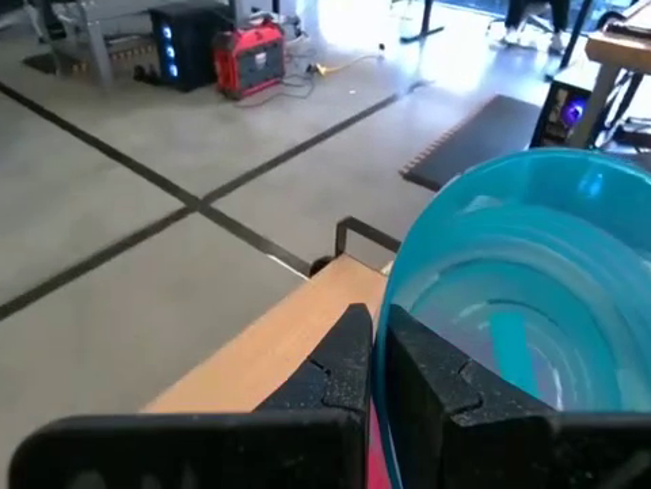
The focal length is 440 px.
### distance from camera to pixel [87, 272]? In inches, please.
around 64.8in

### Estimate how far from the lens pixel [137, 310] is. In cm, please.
around 151.2cm

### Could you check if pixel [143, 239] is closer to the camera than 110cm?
no

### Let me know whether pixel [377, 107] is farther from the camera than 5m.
no

